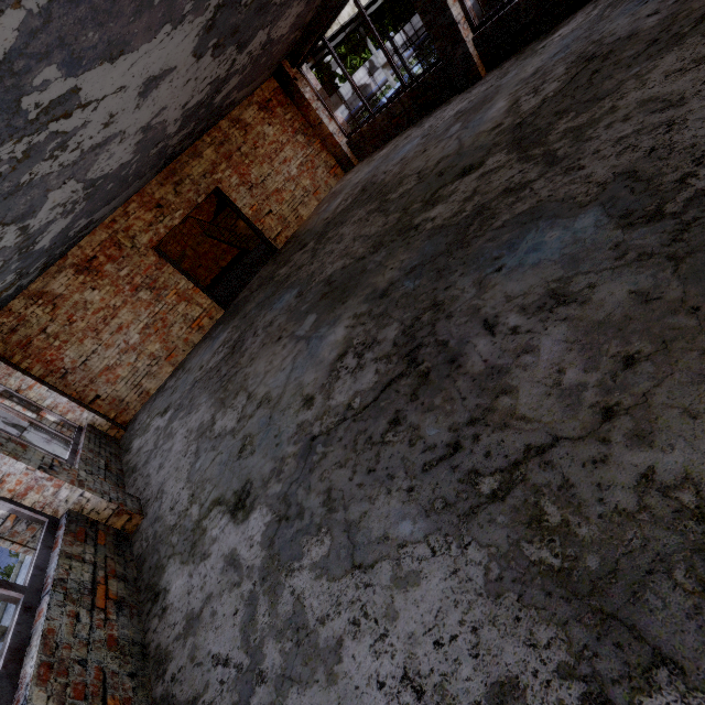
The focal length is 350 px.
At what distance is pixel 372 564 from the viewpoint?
1.77 m

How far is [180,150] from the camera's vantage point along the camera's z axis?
8.28 m

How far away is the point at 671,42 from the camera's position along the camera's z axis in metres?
3.19

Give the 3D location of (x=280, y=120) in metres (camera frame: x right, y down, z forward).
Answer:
(-2.07, -6.65, 10.11)

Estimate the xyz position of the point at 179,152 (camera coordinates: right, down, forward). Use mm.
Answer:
(-4114, -4741, 8359)

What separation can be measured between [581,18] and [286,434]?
7.62 m

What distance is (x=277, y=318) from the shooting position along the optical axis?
5719 mm

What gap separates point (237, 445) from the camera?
3.66 meters

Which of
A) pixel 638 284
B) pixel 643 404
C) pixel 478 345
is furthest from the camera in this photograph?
pixel 478 345

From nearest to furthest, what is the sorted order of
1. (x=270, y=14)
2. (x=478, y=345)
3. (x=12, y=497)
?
(x=478, y=345)
(x=12, y=497)
(x=270, y=14)

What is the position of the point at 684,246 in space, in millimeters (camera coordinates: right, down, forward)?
(1680, -538, 1783)

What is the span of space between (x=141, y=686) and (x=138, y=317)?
7709mm

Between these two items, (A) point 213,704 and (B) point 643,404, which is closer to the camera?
(B) point 643,404

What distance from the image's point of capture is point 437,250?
3.55 m

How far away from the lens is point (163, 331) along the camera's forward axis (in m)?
8.59

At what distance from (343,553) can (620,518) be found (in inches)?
51.8

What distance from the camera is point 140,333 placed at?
8.31 metres

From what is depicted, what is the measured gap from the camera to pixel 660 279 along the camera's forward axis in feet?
5.75

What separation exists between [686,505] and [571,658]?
24.5 inches

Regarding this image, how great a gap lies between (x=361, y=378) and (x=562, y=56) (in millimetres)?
5527

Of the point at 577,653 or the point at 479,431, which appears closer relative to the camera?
the point at 577,653

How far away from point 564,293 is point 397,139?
8.83 m

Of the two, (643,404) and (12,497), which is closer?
(643,404)
